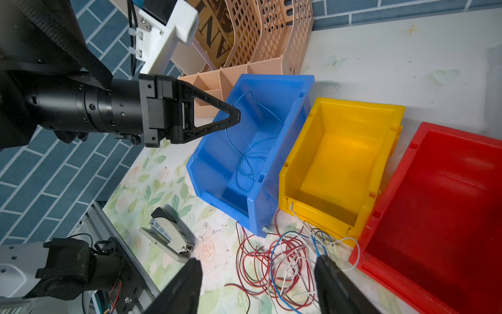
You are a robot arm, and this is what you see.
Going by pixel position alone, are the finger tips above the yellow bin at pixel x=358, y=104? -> no
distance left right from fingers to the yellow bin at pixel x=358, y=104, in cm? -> 15.2 to the right
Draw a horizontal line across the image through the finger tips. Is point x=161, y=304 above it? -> no
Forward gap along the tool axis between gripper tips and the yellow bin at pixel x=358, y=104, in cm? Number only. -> 20.6
